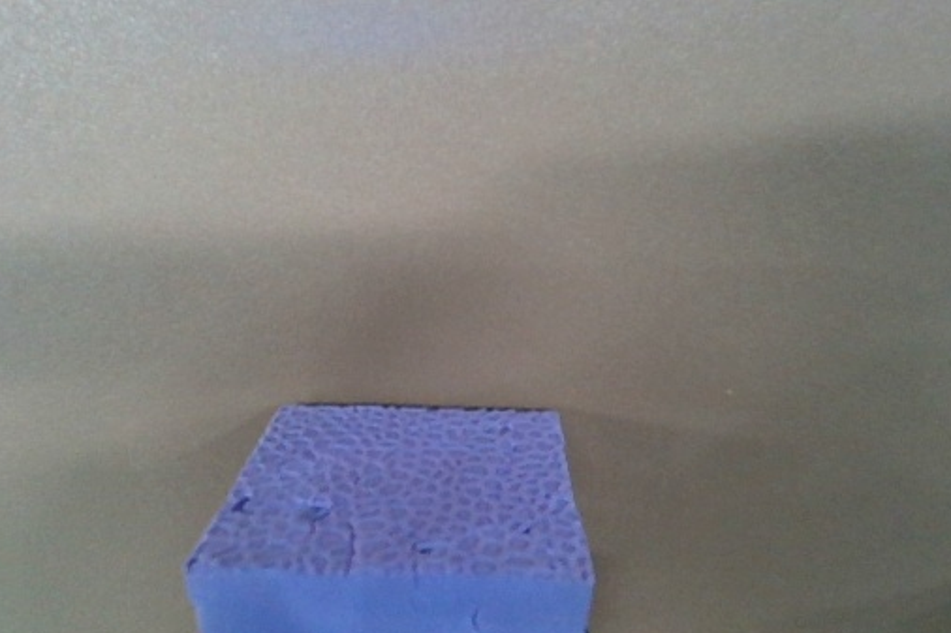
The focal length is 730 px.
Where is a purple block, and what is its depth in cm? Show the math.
Pixel: (389, 573)
Opposite edges: (196, 607), (587, 607)
Size in pixels = 587 − 196 = 391 px
Physical size ≈ 5.9 cm
Distance = focal length × physical size ÷ size in pixels = 730 × 5.9 ÷ 391 = 11.0 cm
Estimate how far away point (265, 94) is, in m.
0.14
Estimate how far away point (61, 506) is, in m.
0.17
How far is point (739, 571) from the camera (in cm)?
17.2
